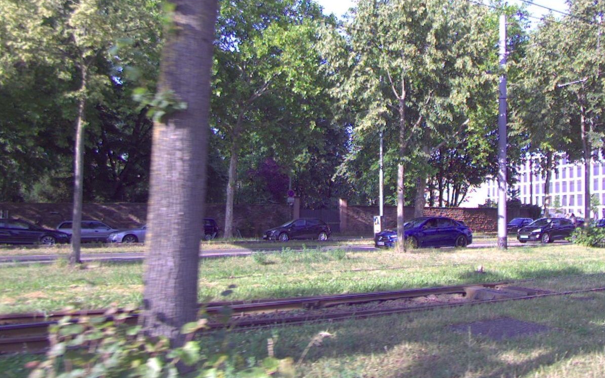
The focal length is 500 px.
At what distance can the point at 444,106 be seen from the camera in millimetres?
17628

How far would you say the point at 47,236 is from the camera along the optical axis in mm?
23976

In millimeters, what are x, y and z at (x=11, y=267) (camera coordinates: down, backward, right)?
(1687, -11565, -6444)

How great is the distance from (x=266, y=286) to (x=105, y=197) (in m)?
31.7

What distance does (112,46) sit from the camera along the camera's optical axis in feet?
7.50

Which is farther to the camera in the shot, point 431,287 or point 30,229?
point 30,229

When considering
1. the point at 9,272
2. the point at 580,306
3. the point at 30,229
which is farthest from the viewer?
the point at 30,229

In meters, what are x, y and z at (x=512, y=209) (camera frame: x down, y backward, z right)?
(2.18, -53.92, 23.32)

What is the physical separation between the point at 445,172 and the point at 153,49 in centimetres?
5096

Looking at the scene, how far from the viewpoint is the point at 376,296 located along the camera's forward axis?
28.2 ft

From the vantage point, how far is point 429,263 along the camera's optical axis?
1237cm

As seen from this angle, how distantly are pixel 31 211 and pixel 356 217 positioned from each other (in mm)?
24262

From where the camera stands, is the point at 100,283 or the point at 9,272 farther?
the point at 9,272

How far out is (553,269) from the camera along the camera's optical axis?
36.7 ft

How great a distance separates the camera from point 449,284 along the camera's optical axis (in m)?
9.25

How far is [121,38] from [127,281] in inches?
309

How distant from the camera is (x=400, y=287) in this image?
883 centimetres

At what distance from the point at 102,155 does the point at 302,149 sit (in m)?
27.6

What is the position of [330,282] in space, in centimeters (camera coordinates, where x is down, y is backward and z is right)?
(158, -874, 51)

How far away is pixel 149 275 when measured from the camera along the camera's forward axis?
1059 cm

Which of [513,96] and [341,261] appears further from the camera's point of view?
[513,96]

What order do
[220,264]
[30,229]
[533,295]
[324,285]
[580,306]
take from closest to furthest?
[580,306] < [533,295] < [324,285] < [220,264] < [30,229]

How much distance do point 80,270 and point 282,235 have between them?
1420 cm
